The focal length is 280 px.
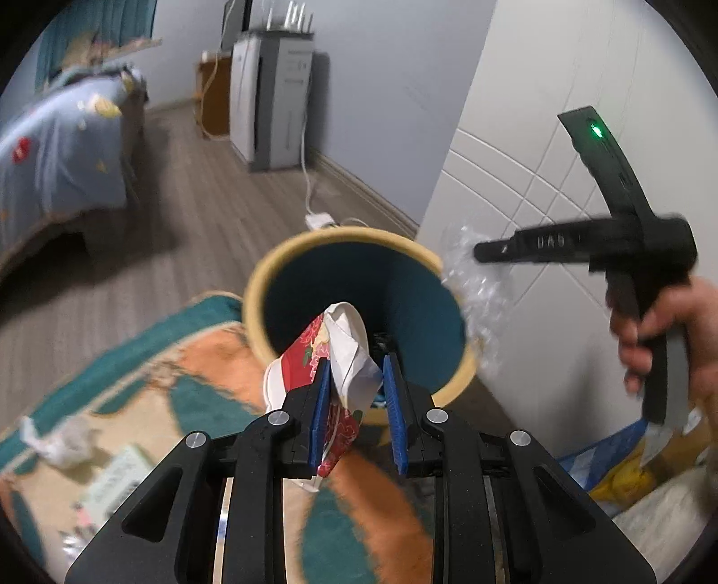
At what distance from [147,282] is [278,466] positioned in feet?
2.288

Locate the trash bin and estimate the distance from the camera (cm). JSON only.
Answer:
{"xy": [269, 288], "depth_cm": 28.2}

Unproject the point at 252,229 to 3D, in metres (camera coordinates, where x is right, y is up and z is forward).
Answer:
(-0.304, 0.190, 0.729)

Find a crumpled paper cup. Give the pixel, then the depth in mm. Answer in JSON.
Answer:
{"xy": [332, 355], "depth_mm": 121}

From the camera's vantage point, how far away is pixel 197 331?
0.771 feet

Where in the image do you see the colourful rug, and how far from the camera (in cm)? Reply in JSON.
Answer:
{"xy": [198, 382], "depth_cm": 20.8}

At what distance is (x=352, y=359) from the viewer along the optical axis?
115 mm

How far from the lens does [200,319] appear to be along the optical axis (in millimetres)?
247

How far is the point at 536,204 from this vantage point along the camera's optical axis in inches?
12.93

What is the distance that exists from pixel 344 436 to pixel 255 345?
0.144m

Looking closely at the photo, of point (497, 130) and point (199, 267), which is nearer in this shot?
point (497, 130)

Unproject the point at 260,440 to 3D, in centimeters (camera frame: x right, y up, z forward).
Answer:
(-2.7, -3.9, 6.4)

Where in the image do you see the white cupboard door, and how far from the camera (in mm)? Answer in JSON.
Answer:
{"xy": [523, 90], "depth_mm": 261}

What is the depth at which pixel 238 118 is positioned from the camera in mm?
896

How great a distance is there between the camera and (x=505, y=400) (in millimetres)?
483

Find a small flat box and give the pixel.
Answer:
(117, 485)

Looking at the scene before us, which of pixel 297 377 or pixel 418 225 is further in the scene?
pixel 418 225

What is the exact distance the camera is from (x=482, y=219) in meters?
0.421

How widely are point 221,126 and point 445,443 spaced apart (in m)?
1.702

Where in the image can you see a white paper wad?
(59, 440)

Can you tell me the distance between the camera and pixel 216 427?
190 mm

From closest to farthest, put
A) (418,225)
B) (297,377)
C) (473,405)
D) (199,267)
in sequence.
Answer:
(297,377) < (473,405) < (199,267) < (418,225)

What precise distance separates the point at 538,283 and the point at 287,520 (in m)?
0.439
